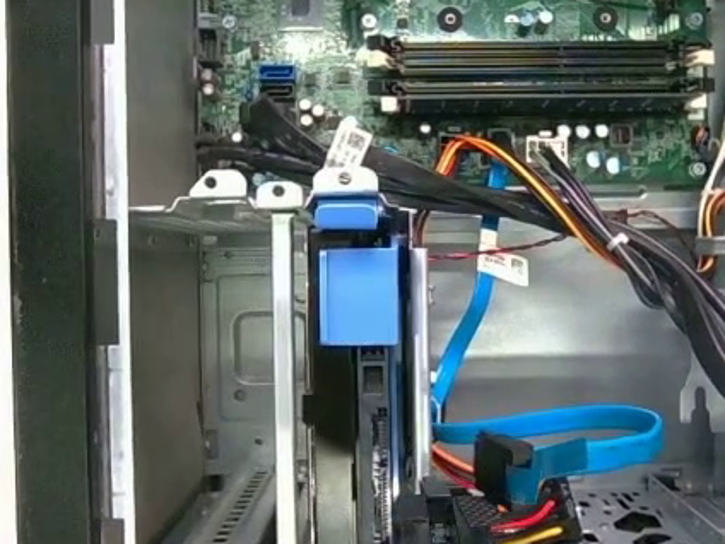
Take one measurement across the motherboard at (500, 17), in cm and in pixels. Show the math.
Physical size ~ 24.5 cm
Opposite edges: (199, 17), (707, 17)
Size in pixels = 707 - 199 = 508 px
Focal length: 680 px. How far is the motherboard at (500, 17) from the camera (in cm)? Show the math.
Distance from the camera = focal length * physical size / size in pixels = 680 * 24.5 / 508 = 32.8 cm
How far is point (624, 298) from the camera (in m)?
0.347
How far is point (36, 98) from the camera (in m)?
0.166
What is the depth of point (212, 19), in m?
0.323
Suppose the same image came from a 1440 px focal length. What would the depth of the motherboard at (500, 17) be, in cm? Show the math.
Distance from the camera = focal length * physical size / size in pixels = 1440 * 24.5 / 508 = 69.4 cm
